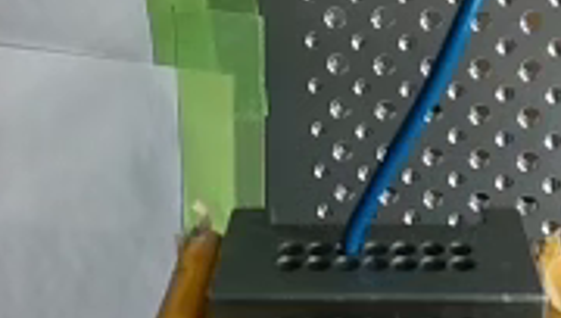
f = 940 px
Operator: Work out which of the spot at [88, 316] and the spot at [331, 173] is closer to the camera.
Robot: spot at [331, 173]
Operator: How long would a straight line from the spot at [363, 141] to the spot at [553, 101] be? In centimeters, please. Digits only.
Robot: 8.3
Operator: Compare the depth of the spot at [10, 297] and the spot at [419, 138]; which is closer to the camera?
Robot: spot at [419, 138]
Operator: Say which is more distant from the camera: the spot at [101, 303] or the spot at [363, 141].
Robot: spot at [101, 303]
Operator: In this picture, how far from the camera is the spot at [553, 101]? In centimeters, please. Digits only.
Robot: 37.2
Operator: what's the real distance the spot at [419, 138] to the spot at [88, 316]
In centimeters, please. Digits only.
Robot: 21.0
